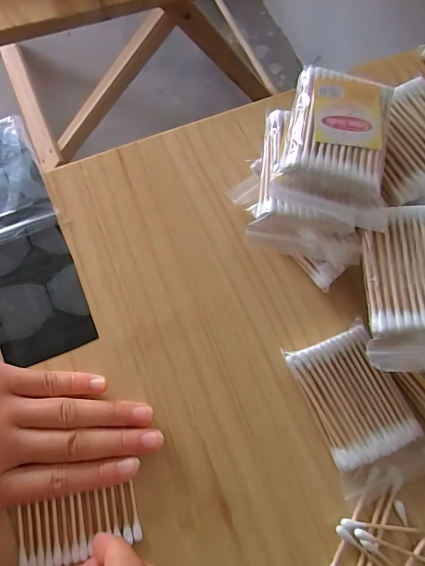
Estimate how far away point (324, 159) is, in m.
0.214
